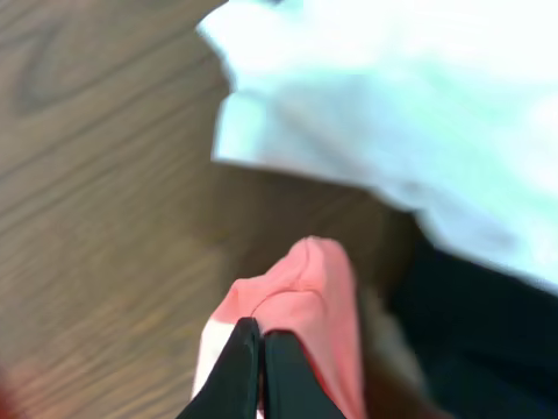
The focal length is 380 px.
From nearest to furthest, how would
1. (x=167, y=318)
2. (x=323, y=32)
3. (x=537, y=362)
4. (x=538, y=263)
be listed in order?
(x=538, y=263)
(x=537, y=362)
(x=323, y=32)
(x=167, y=318)

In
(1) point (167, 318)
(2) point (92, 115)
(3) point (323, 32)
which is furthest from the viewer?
(2) point (92, 115)

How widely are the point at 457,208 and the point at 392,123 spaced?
0.121 feet

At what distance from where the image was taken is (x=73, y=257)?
18.3 cm

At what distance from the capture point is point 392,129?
13.4cm

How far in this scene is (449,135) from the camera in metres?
0.122

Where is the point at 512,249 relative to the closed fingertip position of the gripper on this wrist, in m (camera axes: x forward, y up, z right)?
(0.012, 0.023, 0.069)

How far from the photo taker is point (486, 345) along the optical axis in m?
0.133

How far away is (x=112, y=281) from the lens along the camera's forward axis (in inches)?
6.94

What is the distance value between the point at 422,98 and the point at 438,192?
0.107 feet

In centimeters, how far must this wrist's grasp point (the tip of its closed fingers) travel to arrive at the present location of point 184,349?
8.4

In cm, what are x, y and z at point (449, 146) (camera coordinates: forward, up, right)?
(12.2, 2.0, 5.4)

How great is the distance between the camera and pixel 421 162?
0.418 ft

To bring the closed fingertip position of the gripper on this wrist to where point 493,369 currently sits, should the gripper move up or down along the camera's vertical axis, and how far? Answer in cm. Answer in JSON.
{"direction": "down", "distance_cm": 2.0}

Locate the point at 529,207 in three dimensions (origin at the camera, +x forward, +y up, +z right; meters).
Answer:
(0.105, 0.000, 0.068)

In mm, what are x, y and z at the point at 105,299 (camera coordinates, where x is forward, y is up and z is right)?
(176, -43, -83)

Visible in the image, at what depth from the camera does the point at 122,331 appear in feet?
0.565

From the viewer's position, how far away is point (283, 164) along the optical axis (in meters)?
0.157

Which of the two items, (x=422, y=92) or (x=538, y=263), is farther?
(x=422, y=92)

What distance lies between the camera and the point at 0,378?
7.24 inches

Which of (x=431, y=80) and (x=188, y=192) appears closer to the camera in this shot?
(x=431, y=80)

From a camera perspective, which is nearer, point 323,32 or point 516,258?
point 516,258

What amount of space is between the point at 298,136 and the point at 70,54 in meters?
0.141

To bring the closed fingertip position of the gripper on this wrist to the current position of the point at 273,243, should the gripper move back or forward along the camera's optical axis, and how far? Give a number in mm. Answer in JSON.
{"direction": "forward", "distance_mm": 66}

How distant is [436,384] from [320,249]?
0.212ft

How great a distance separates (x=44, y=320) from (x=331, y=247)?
5.79 inches

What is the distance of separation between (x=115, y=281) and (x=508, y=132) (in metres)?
0.168
